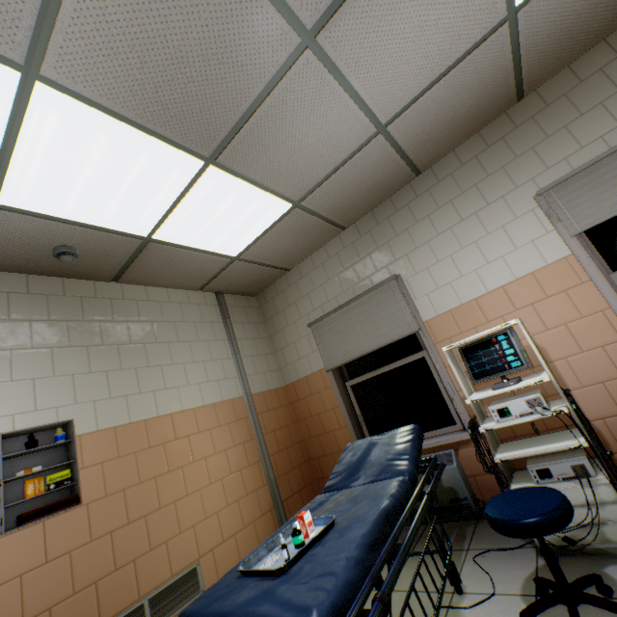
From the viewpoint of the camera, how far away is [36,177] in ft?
6.35

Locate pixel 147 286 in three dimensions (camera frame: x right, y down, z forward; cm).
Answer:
(-182, -25, 349)

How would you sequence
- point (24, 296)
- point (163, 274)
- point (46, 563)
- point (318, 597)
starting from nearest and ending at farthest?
point (318, 597) < point (46, 563) < point (24, 296) < point (163, 274)

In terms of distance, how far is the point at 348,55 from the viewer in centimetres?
190

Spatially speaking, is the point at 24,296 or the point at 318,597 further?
the point at 24,296

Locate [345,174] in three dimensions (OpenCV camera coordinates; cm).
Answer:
(35, -126, 291)

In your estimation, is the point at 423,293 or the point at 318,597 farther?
the point at 423,293

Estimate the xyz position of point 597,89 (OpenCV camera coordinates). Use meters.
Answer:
(2.34, -1.78, 2.50)

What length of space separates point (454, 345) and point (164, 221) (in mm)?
2631

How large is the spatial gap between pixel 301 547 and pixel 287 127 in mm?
2582

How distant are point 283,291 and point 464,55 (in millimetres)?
3109

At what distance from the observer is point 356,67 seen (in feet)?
6.54

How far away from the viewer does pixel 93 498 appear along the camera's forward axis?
2.32 meters

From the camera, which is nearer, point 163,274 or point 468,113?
point 468,113

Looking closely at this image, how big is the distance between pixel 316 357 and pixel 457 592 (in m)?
2.53

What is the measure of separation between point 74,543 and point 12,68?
2855 mm

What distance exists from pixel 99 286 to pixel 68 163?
1.48m

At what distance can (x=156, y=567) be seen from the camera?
242 centimetres

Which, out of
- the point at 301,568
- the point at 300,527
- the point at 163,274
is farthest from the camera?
the point at 163,274

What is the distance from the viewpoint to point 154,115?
1835 millimetres

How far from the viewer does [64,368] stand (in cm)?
256

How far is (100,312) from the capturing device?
9.78 ft

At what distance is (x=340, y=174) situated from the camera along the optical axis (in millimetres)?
2885
